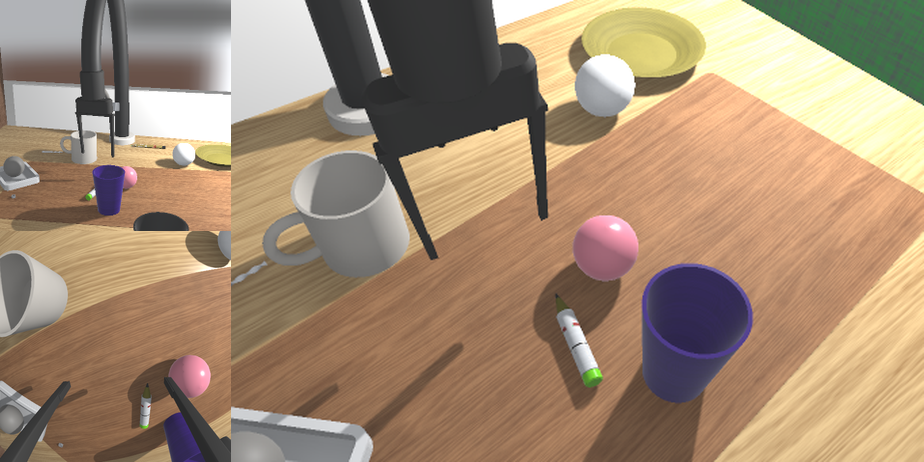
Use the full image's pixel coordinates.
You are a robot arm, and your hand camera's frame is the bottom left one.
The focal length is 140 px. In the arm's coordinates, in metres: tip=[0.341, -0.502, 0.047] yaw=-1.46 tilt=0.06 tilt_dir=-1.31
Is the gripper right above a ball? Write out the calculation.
Ball: at (190, 375)
Where the gripper would land: (115, 359)
Offset right in the image ≈ 0.082 m
Offset up in the image ≈ -0.008 m
Image right, in the arm's axes = (cos(yaw), sin(yaw)) = (cos(-1.46), sin(-1.46)) = (0.111, -0.994)
Image up, in the arm's axes = (-sin(yaw), cos(yaw)) = (0.994, 0.111)
Move = offset right · image right + offset up · image up = 0.082 · (0.111, -0.994) + (-0.008) · (0.994, 0.111) = (0.001, -0.082) m
Target = tip + move = (0.341, -0.502) + (0.001, -0.082) = (0.342, -0.584) m
Length of the move = √(0.001² + (-0.082)²) = 0.082 m
Lined up (within 0.02 m)? 0.082 ≥ 0.02, so no
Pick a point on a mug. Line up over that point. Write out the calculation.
Mug: at (15, 293)
Where the gripper would land: (115, 359)
Offset right in the image ≈ -0.131 m
Offset up in the image ≈ 0.102 m
Image right, in the arm's axes = (cos(yaw), sin(yaw)) = (cos(-1.46), sin(-1.46)) = (0.111, -0.994)
Image up, in the arm's axes = (-sin(yaw), cos(yaw)) = (0.994, 0.111)
Move = offset right · image right + offset up · image up = -0.131 · (0.111, -0.994) + 0.102 · (0.994, 0.111) = (0.087, 0.142) m
Target = tip + move = (0.341, -0.502) + (0.087, 0.142) = (0.428, -0.360) m
Length of the move = √(0.087² + 0.142²) = 0.167 m
Lined up before the move (within 0.02 m)? 0.167 ≥ 0.02, so no
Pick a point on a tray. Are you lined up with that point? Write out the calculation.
Tray: at (18, 398)
Where the gripper would land: (115, 359)
Offset right in the image ≈ -0.176 m
Offset up in the image ≈ -0.060 m
Image right, in the arm's axes = (cos(yaw), sin(yaw)) = (cos(-1.46), sin(-1.46)) = (0.111, -0.994)
Image up, in the arm's axes = (-sin(yaw), cos(yaw)) = (0.994, 0.111)
Move = offset right · image right + offset up · image up = -0.176 · (0.111, -0.994) + (-0.060) · (0.994, 0.111) = (-0.079, 0.168) m
Target = tip + move = (0.341, -0.502) + (-0.079, 0.168) = (0.262, -0.334) m
Length of the move = √((-0.079)² + 0.168²) = 0.186 m
Lined up (within 0.02 m)? 0.186 ≥ 0.02, so no
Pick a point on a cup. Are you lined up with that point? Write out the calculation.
Cup: at (181, 440)
Where the gripper would land: (115, 359)
Offset right in the image ≈ 0.081 m
Offset up in the image ≈ -0.110 m
Image right, in the arm's axes = (cos(yaw), sin(yaw)) = (cos(-1.46), sin(-1.46)) = (0.111, -0.994)
Image up, in the arm's axes = (-sin(yaw), cos(yaw)) = (0.994, 0.111)
Move = offset right · image right + offset up · image up = 0.081 · (0.111, -0.994) + (-0.110) · (0.994, 0.111) = (-0.100, -0.093) m
Target = tip + move = (0.341, -0.502) + (-0.100, -0.093) = (0.241, -0.595) m
Length of the move = √((-0.100)² + (-0.093)²) = 0.137 m
Lined up (within 0.02 m)? 0.137 ≥ 0.02, so no
